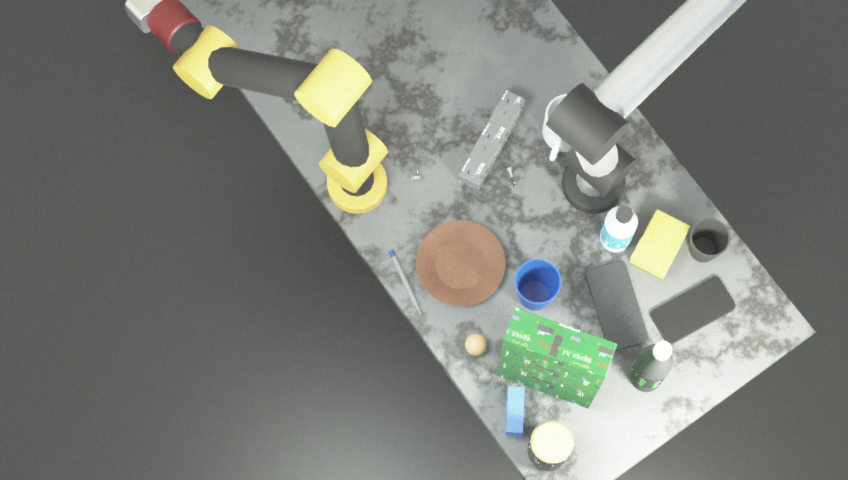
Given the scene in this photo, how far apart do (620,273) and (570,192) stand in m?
0.17

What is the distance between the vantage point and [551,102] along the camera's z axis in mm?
3006

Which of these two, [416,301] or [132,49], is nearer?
[416,301]

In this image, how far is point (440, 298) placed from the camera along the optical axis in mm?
2983

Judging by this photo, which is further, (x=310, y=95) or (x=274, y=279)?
(x=274, y=279)

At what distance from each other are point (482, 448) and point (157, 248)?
918 mm

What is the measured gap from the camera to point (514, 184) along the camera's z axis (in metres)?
3.05

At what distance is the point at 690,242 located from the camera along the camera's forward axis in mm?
2957

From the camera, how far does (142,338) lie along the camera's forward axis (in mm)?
3890

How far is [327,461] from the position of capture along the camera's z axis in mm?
3809

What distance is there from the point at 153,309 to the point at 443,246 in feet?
3.71

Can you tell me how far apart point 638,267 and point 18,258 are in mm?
1660

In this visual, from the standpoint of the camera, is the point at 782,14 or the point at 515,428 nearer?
the point at 515,428

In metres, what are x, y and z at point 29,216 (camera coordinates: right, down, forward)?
(-0.958, -0.057, 3.973)

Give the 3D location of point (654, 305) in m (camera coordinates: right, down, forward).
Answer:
(0.422, 0.120, 2.995)

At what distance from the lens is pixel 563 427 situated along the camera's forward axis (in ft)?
9.27

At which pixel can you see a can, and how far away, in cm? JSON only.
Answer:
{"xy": [550, 445], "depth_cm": 281.6}

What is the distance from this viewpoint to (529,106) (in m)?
3.10
